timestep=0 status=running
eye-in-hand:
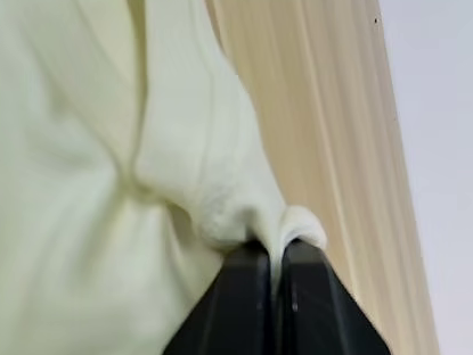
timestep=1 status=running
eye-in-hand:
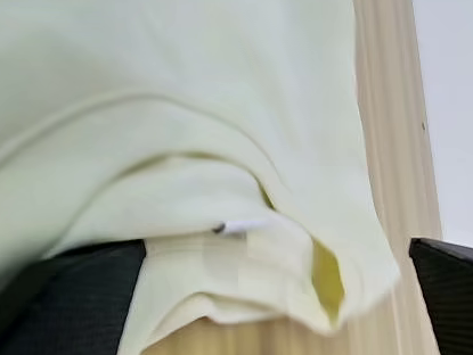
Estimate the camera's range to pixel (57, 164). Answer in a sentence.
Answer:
The depth is 9.8 centimetres.
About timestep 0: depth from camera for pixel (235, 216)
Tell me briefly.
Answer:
Depth: 8.4 centimetres.
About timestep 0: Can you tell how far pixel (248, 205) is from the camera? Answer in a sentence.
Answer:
That's 8.5 centimetres.
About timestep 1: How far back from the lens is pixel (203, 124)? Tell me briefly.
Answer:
About 13.1 centimetres.
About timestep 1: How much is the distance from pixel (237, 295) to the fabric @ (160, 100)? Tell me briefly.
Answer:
approx 7.3 centimetres
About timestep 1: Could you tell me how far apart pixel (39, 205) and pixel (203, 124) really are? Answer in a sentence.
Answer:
I'd say 6.2 centimetres.
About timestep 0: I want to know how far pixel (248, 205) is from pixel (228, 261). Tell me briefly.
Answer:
About 1.6 centimetres.
